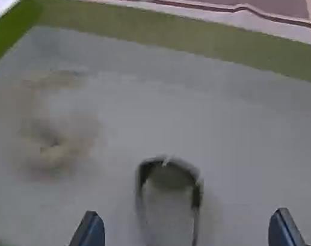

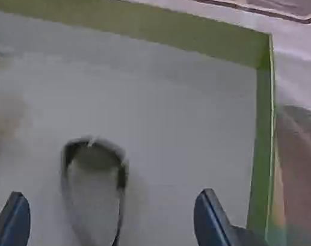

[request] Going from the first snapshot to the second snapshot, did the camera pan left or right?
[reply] right
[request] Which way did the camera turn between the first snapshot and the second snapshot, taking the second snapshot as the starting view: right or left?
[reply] left
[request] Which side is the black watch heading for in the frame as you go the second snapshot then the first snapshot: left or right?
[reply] right
